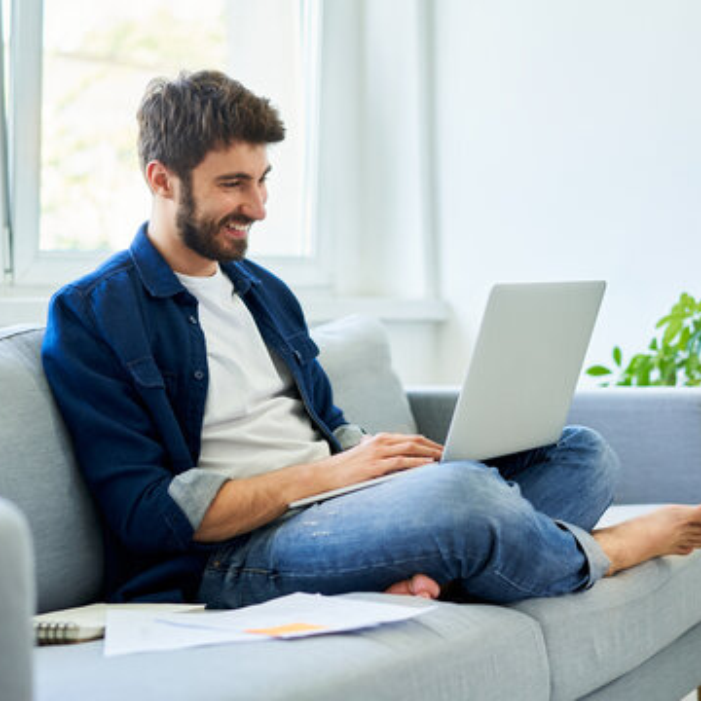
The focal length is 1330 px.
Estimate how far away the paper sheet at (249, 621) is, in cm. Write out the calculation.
Edges: (104, 633), (433, 602)
Actual size ≈ 36.4 cm
Size in the image = √((433 − 104)² + (633 − 602)²) = 330 px
Depth = focal length × actual size / size in the image = 1330 × 36.4 / 330 = 146.7 cm
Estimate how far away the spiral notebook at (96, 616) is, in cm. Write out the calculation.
Edges: (33, 636), (202, 605)
Actual size ≈ 19.5 cm
Size in the image = √((202 − 33)² + (636 − 605)²) = 172 px
Depth = focal length × actual size / size in the image = 1330 × 19.5 / 172 = 150.8 cm
